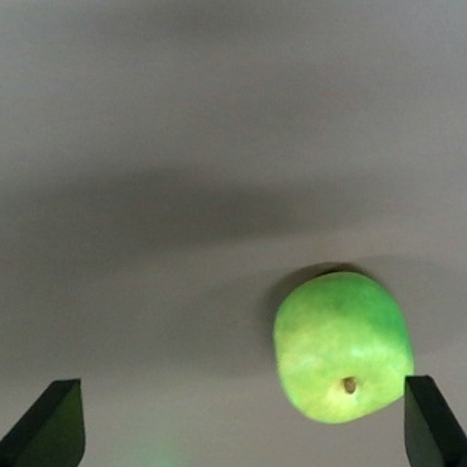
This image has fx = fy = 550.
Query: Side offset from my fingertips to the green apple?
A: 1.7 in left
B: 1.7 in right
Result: B
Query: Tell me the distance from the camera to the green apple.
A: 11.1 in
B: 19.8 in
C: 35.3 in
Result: A
